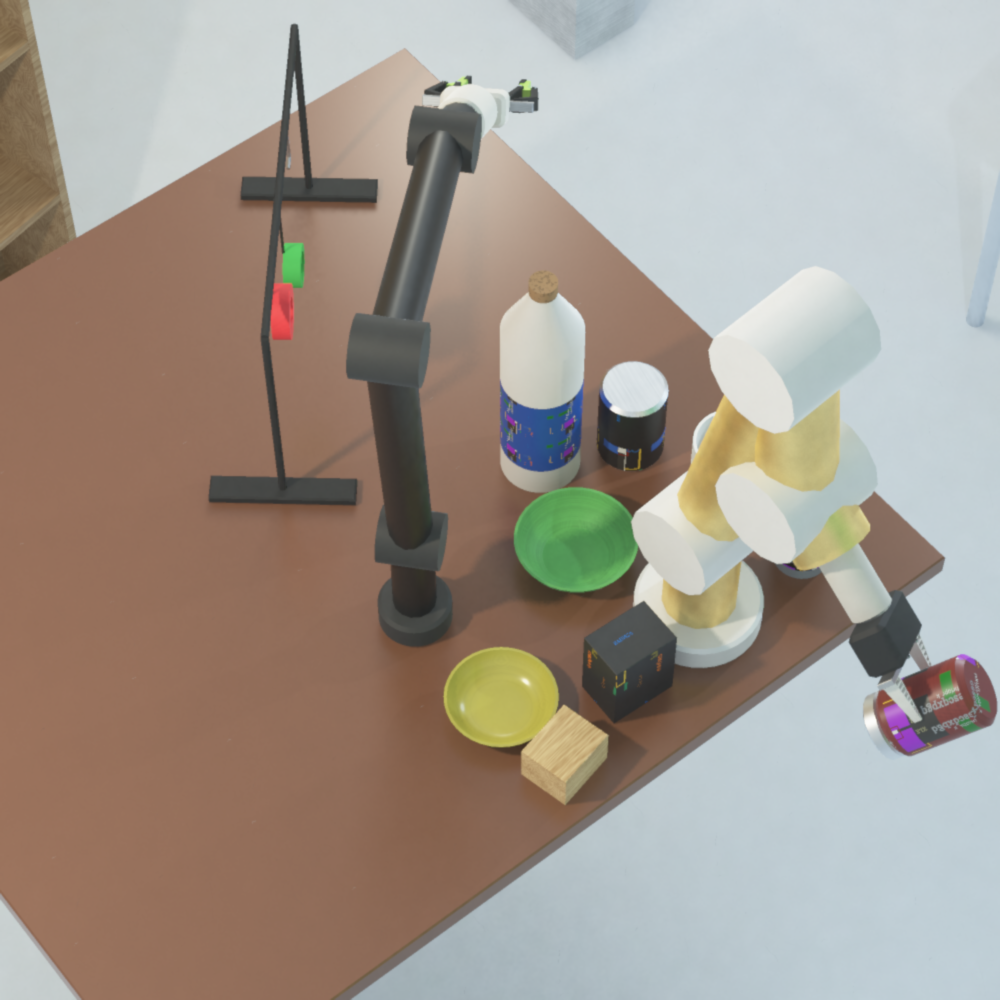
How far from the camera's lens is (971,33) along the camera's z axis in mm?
4522

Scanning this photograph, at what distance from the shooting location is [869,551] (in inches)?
115.26

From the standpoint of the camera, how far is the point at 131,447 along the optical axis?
300.7 cm

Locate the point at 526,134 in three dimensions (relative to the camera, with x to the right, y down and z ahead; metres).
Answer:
(0.043, -0.590, 4.399)

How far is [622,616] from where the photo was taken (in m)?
2.766

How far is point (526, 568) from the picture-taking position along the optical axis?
9.425ft

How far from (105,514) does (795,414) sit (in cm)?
91.0

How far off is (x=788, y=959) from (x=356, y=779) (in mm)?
1021

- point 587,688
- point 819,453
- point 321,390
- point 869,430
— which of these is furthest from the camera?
point 869,430

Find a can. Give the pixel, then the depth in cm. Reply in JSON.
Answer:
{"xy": [632, 416], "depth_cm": 289.7}

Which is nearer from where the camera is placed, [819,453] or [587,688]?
[819,453]

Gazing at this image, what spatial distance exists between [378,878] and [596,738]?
25.9 cm

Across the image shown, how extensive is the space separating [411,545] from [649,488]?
0.361 m

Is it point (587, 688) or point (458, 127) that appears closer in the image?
point (458, 127)

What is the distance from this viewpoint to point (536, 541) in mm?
2923

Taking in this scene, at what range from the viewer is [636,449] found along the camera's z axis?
9.670ft

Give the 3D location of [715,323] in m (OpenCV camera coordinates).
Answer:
(0.331, -0.271, 4.182)

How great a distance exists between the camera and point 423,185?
2.574m

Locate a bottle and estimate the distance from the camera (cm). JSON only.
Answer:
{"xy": [541, 388], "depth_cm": 281.4}
